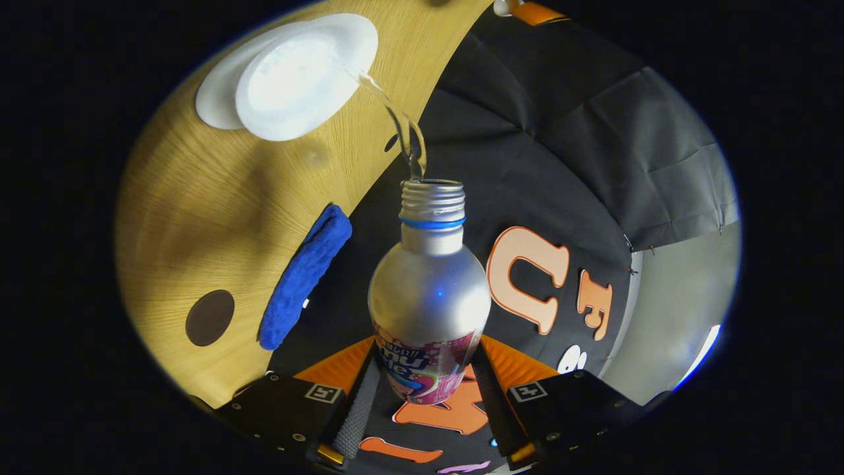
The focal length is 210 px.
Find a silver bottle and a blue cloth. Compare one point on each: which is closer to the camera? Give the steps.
Silver bottle: pixel (429, 287), depth ≈ 8.1 cm
Blue cloth: pixel (330, 235), depth ≈ 28.6 cm
Comparison: 8.1 < 28.6
Closer: silver bottle
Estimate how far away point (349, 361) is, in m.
0.095
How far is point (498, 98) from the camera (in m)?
0.454
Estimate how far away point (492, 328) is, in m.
0.410
